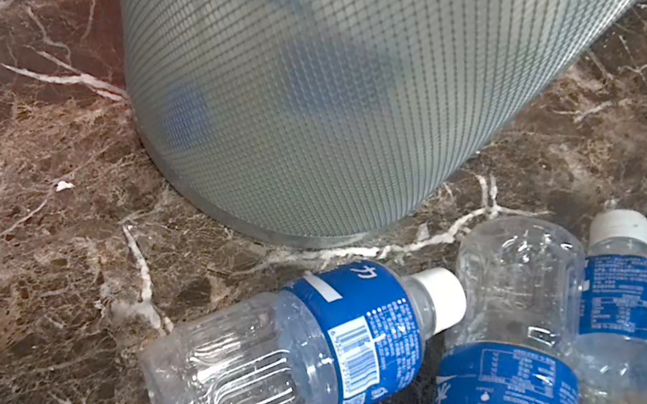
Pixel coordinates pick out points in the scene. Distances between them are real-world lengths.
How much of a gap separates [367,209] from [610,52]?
32.3 centimetres

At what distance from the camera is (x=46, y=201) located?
273 millimetres

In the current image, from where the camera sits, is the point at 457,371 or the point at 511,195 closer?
the point at 457,371

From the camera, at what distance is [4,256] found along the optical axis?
9.86 inches

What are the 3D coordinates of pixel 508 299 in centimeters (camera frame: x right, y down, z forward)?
(9.0, 4.7, 27.0)

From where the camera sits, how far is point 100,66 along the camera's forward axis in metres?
0.33

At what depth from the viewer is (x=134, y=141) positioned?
309 mm

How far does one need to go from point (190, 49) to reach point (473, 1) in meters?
0.11

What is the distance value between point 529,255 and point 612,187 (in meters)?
0.17

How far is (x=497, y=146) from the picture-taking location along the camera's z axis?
40.1 cm

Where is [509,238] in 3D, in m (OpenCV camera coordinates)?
(0.096, 0.020, 0.291)

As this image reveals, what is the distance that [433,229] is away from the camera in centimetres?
34.7

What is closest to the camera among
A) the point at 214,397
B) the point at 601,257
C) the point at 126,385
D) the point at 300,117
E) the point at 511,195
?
the point at 214,397

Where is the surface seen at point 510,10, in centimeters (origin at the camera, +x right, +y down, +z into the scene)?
(5.6, -5.4, 17.8)

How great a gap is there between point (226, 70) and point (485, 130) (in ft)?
0.38

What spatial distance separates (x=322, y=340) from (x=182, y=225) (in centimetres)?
11.6

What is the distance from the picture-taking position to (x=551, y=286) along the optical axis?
0.28 meters

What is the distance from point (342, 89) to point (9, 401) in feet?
0.65

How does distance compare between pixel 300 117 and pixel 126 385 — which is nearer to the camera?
pixel 300 117

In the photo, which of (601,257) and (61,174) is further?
(601,257)

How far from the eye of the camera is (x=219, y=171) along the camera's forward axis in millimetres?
262

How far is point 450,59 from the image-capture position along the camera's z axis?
19.4cm

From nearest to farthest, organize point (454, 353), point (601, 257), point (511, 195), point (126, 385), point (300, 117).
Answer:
1. point (300, 117)
2. point (126, 385)
3. point (454, 353)
4. point (601, 257)
5. point (511, 195)
